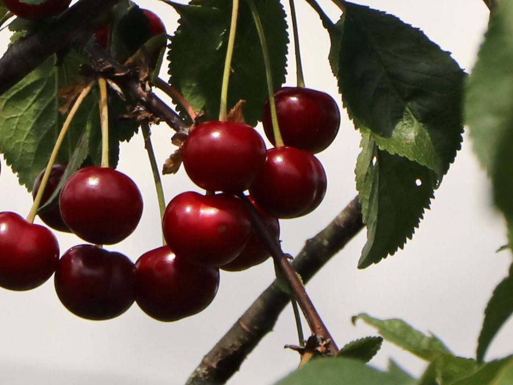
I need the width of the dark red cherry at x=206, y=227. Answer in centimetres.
The dark red cherry at x=206, y=227 is approximately 2.0cm in width.
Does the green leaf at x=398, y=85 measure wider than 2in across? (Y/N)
N
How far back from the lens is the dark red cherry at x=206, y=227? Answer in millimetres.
The dark red cherry at x=206, y=227 is at a depth of 325mm.
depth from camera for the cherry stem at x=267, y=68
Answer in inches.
From the viewpoint of this photo, the cherry stem at x=267, y=68 is 14.0in away.
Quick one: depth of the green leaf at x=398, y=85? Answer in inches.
The depth of the green leaf at x=398, y=85 is 13.5in.
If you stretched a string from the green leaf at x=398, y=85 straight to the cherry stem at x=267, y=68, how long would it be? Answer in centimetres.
distance from the green leaf at x=398, y=85 to the cherry stem at x=267, y=68 is roughly 3.3cm
